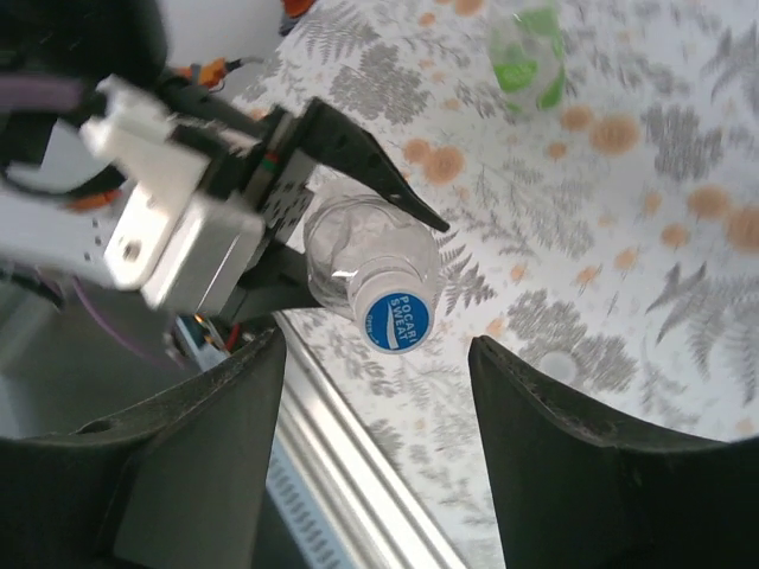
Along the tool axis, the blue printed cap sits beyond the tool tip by 0.8 in.
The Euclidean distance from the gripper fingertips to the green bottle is 13.9 in.
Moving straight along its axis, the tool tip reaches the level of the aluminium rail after 3.3 in.
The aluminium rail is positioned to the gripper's left.
